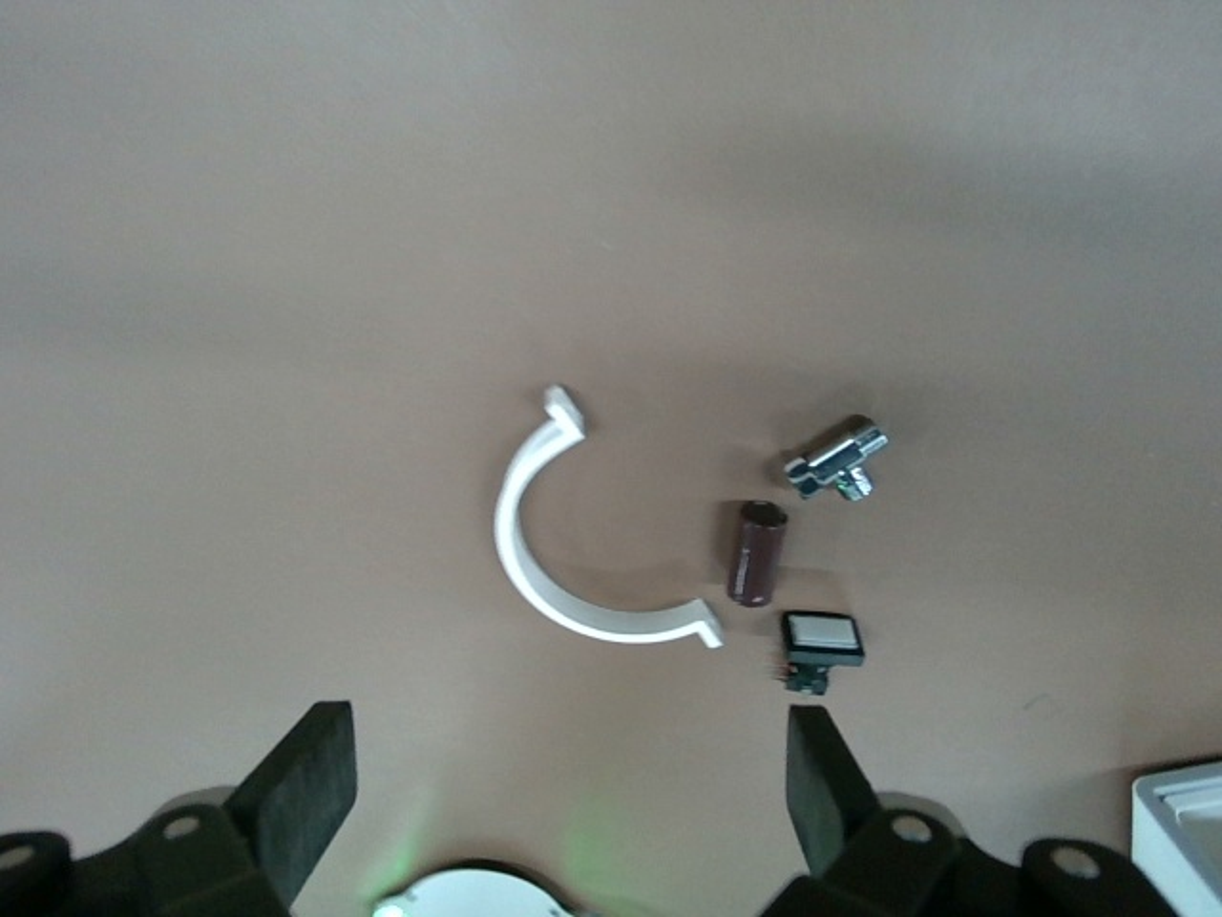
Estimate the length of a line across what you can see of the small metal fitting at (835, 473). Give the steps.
Real span ≈ 5.8 cm
Endpoints: (802, 498), (885, 436)
Apparent span = √((885 − 802)² + (498 − 436)²) = 104 px
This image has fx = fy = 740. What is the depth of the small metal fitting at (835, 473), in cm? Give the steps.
Distance = focal length × real span / apparent span = 740 × 5.8 / 104 = 41.3 cm
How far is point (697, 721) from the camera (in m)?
0.542
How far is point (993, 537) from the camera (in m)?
0.464
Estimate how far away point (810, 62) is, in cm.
34.5
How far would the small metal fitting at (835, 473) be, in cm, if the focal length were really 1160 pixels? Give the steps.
Distance = focal length × real span / apparent span = 1160 × 5.8 / 104 = 64.7 cm
